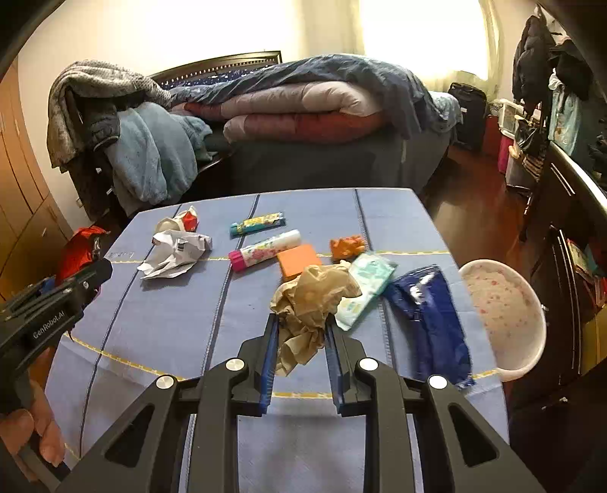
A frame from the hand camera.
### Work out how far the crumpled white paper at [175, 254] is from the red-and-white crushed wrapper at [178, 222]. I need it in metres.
~0.058 metres

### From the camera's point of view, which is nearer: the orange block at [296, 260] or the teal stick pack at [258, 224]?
The orange block

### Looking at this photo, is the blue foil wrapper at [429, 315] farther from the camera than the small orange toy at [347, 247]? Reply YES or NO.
NO

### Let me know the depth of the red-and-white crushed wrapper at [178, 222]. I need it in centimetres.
~29.7 centimetres

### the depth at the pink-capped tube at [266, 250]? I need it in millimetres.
~264 millimetres

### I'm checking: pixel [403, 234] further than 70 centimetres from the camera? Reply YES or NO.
NO

